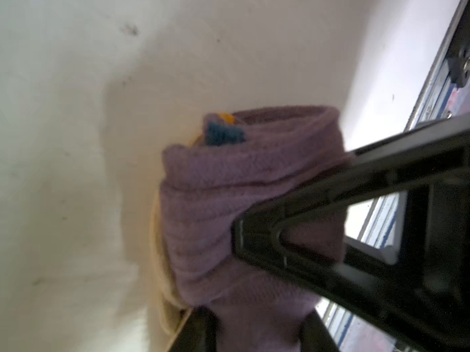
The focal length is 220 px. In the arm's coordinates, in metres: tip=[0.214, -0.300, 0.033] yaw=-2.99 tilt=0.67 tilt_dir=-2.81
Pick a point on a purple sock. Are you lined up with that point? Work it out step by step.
Purple sock: pixel (239, 198)
Where the gripper would land if it went straight down: (253, 305)
Error right in the picture ≈ -0.008 m
Error up in the picture ≈ 0.050 m
Picture right, in the arm's axes = (cos(yaw), sin(yaw)) = (cos(-2.99), sin(-2.99)) = (-0.989, -0.151)
Picture up, in the arm's axes = (-sin(yaw), cos(yaw)) = (0.151, -0.989)
Move = error right · picture right + error up · picture up = -0.008 · (-0.989, -0.151) + 0.050 · (0.151, -0.989) = (0.015, -0.048) m
Target = tip + move = (0.214, -0.300) + (0.015, -0.048) = (0.229, -0.348) m
Length of the move = √(0.015² + (-0.048)²) = 0.050 m
Lined up (within 0.02 m)? 0.050 ≥ 0.02, so no
